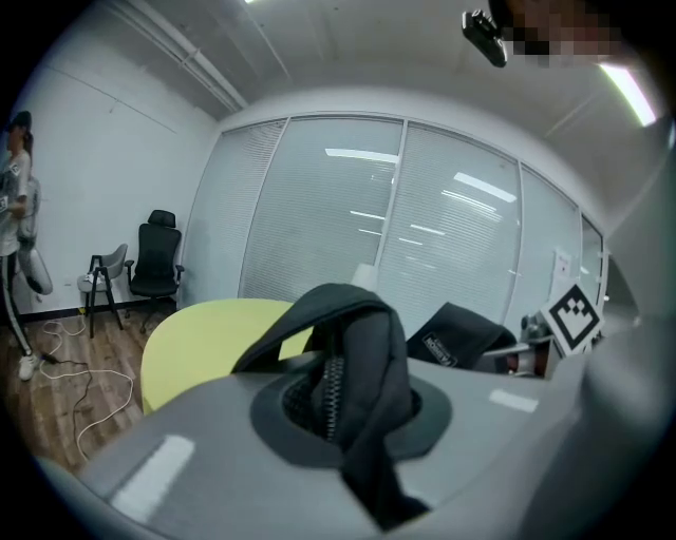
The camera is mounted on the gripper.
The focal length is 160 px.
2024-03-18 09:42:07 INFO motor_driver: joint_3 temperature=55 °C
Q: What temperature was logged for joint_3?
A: The logged temperature for joint_3 was 55 °C.
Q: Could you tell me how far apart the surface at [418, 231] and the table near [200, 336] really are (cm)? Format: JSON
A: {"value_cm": 130.0}
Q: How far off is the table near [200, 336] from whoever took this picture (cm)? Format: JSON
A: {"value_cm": 43.3}
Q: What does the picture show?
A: A fisheye view of a room with black fabric items in front of a yellow-green surface, a glass partition with blinds, two chairs and a person standing at the left.
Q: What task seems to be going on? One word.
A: Packing
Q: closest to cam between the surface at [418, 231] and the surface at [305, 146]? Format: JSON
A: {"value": "surface at [418, 231]"}
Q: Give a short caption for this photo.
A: A black zippered fabric item seen up close by a wrist camera in an office.
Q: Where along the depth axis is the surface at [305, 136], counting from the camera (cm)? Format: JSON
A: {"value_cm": 119.5}
